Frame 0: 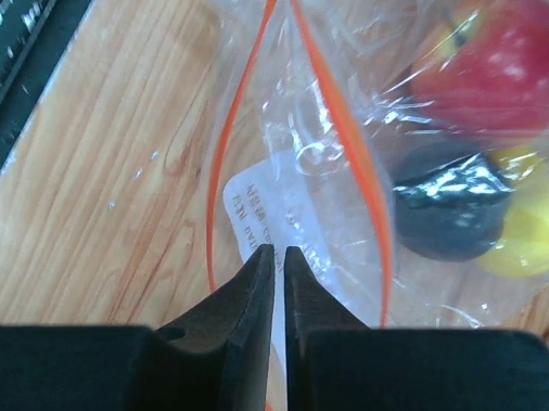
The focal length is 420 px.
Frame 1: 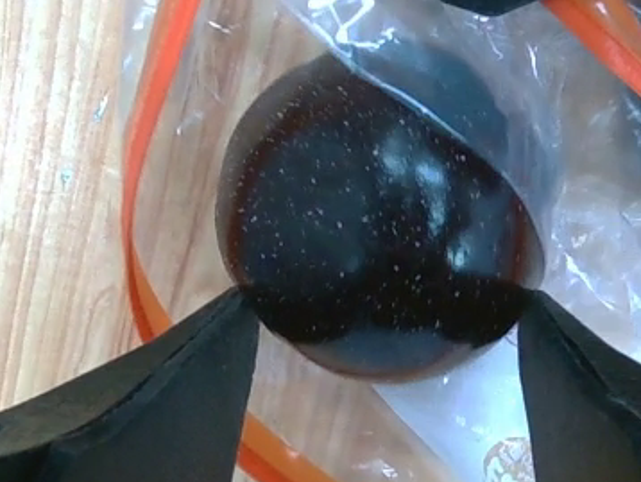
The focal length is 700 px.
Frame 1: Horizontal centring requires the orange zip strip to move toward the right.
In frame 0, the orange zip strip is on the right.
